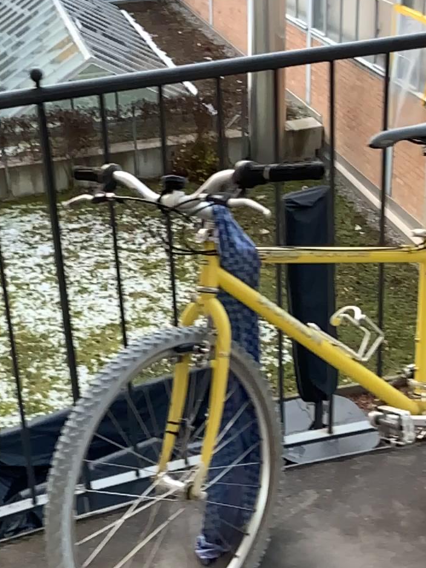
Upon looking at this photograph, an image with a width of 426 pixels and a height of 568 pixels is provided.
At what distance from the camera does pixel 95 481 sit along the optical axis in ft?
7.13

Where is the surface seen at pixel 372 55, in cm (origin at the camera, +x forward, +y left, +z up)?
(214, -35, 50)

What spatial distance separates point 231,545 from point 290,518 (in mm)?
162

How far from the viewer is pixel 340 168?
7.24 feet

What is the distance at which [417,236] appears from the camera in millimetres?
2227

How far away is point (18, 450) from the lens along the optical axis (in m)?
2.18

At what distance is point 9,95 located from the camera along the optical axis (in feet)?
6.12

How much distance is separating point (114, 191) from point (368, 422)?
971 mm

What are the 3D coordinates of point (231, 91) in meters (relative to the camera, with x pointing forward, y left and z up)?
(2.03, -0.04, 0.40)

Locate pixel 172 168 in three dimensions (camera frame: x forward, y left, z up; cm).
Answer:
(188, 8, 23)

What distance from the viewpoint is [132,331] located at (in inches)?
77.7

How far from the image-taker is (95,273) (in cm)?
206

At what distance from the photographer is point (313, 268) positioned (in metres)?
2.23

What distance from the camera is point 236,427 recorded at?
7.13 ft
